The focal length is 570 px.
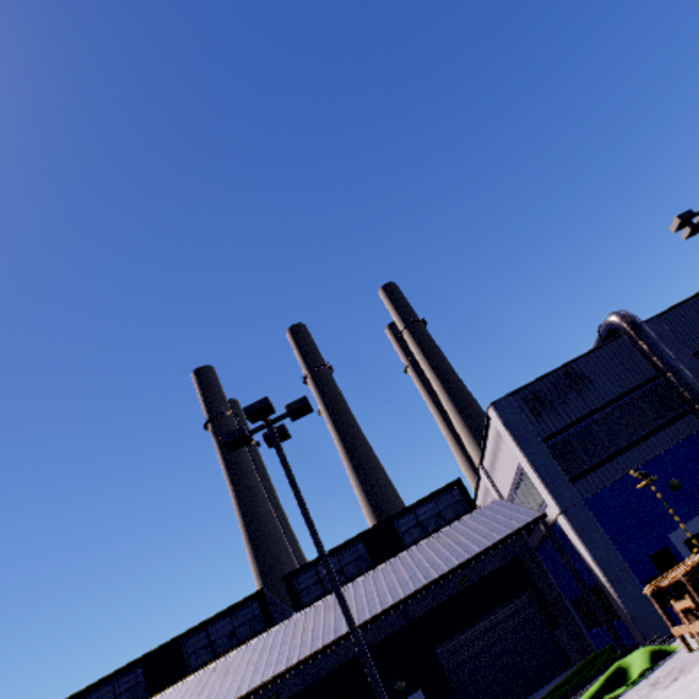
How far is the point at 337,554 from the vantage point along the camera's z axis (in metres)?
31.9

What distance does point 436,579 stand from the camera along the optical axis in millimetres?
21781

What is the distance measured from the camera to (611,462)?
70.8ft

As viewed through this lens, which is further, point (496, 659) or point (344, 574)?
point (344, 574)

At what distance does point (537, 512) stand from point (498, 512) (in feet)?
11.3

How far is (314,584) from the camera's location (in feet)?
103

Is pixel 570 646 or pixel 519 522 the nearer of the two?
pixel 519 522

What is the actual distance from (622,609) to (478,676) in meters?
9.04

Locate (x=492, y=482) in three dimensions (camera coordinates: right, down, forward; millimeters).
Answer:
(7743, 6976, 29694)

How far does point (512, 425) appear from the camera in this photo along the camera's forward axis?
22.8m

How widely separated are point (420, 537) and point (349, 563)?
13.2 ft

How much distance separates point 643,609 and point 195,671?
21.8 meters

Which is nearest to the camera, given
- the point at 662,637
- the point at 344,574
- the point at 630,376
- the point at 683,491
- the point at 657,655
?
the point at 657,655

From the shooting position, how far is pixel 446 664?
2600 centimetres

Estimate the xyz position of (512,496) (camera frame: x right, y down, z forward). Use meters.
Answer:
(8.11, 7.15, 27.39)

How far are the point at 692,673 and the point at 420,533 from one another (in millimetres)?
20348

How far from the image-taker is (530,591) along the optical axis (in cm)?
2644

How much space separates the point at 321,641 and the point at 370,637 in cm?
560

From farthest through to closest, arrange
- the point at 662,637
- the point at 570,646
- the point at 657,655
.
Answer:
the point at 570,646
the point at 662,637
the point at 657,655

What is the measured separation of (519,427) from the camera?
22.7 m

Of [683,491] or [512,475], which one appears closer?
[683,491]

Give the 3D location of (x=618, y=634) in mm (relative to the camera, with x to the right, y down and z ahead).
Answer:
(9764, 10221, 19965)

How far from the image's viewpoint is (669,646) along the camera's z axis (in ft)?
52.1
